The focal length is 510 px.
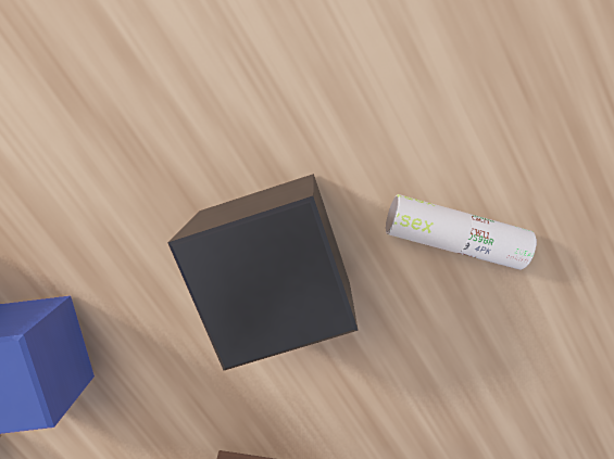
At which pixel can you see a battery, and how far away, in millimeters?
[460,232], 168 millimeters

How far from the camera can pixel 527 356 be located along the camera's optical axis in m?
0.195

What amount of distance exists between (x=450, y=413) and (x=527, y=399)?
3.2 cm

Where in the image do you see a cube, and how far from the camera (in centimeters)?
(265,273), 14.2 centimeters

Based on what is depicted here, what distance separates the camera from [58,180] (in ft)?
0.591

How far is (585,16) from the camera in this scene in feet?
0.535

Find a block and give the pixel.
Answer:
(11, 367)

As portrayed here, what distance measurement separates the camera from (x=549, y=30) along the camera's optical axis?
0.164 meters

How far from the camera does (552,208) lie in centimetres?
17.9

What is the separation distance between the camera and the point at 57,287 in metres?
0.190

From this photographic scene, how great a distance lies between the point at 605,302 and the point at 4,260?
225 mm

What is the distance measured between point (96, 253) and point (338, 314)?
96 millimetres

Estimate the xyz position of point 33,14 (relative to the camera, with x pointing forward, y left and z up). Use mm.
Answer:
(167, 86, 68)

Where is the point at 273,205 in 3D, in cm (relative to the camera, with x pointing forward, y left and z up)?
(14.3, 0.9, 0.7)

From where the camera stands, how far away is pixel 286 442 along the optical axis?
20.6cm

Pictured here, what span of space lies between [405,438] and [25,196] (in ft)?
0.565

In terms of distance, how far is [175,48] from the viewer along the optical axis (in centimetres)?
16.8
